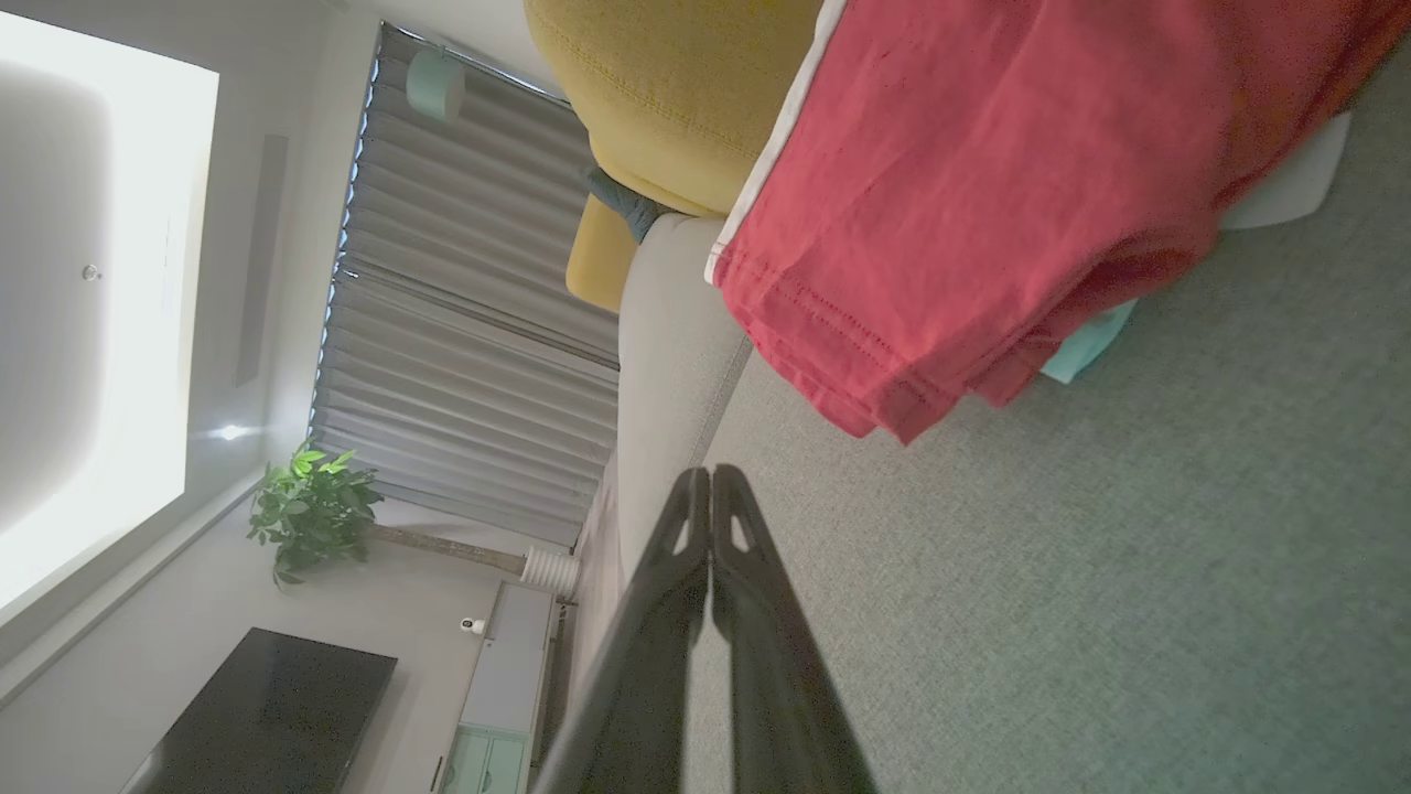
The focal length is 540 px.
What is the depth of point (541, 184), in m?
3.46
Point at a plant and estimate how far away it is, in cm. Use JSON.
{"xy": [314, 507], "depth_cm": 314.2}
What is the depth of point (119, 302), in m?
2.20
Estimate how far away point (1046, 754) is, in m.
0.13
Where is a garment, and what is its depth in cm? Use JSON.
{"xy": [991, 188], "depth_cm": 13.5}
